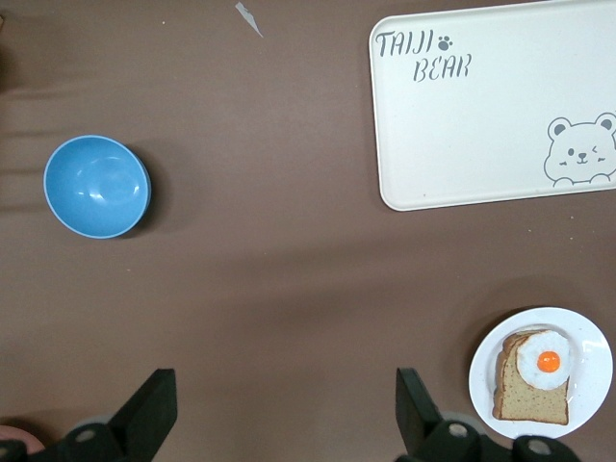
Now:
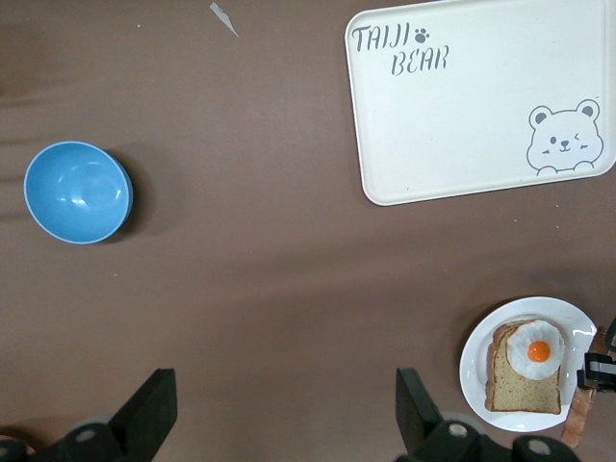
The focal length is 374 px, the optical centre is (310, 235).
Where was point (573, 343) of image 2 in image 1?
[582, 354]
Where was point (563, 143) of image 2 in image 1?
[581, 156]
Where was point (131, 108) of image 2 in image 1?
[152, 104]
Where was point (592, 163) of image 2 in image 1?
[608, 176]
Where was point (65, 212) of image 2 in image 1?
[83, 206]
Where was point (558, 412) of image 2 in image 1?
[566, 423]
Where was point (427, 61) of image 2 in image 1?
[449, 68]
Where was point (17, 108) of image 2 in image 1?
[39, 100]
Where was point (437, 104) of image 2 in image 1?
[457, 112]
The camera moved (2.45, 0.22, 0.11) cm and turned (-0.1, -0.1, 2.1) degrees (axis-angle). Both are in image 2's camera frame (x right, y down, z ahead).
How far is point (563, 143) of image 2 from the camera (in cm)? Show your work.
In image 1: (581, 156)
Lens distortion: small
With the camera's turn undone = (581, 156) rotated by (0.1, 0.1, -2.1) degrees = (579, 145)
Shift in x = 579 − 563 = 16 px
Pixels from centre = 579 − 310 = 269 px
Depth = (focal length × move right − pixels from centre × move ahead) / shift = (374 × 2.45 − 269 × 0.11) / 16 = (916.3 − 29.59) / 16 = 886.71 / 16 = 55.4 cm
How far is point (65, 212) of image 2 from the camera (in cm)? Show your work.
In image 1: (83, 206)
Lens distortion: small
With the camera's turn undone = (83, 206) rotated by (0.1, 0.1, -2.1) degrees = (83, 214)
Shift in x = 83 − 65 = 18 px
Pixels from centre = 83 − 310 = -227 px
Depth = (focal length × move right − pixels from centre × move ahead) / shift = (374 × 2.45 − (-227) × 0.11) / 18 = (916.3 − (-24.97)) / 18 = 941.27 / 18 = 52.3 cm
